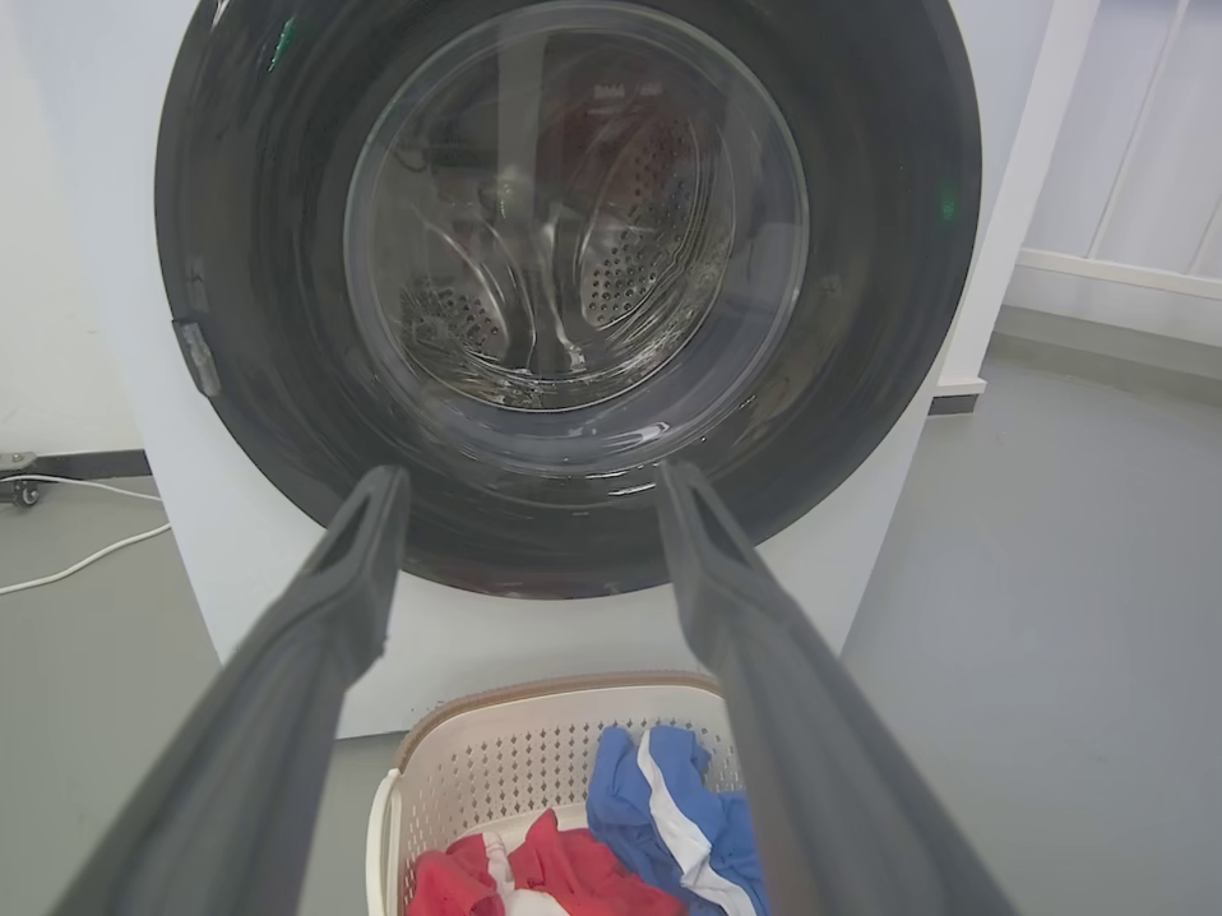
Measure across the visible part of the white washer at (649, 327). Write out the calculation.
Actual size ≈ 54.0 cm
Opposite edges: (103, 327), (948, 327)
Apparent size = 948 - 103 = 845 px
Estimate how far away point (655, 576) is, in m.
0.48
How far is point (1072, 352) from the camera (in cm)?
150.0
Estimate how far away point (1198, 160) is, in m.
1.32
